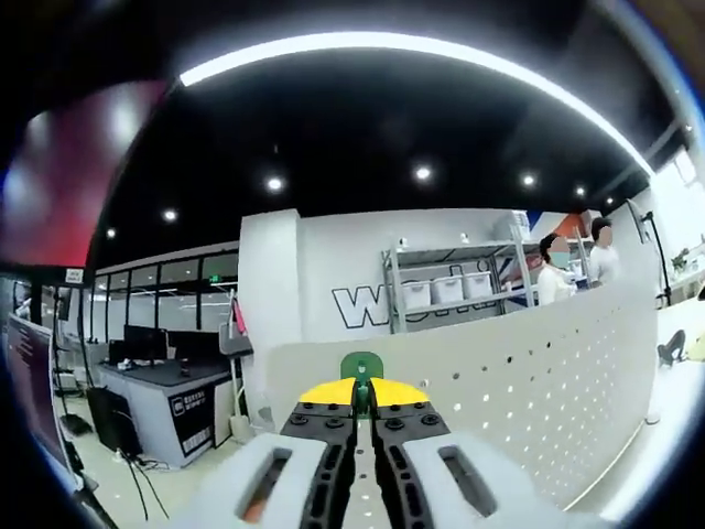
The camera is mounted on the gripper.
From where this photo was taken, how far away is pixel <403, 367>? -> 0.15 m.
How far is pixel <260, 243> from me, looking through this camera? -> 2.47 m.
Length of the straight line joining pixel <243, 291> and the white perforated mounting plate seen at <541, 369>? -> 2.58 m.
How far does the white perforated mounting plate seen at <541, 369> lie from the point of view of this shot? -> 0.15 m.
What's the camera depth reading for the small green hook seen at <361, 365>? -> 0.12 m.
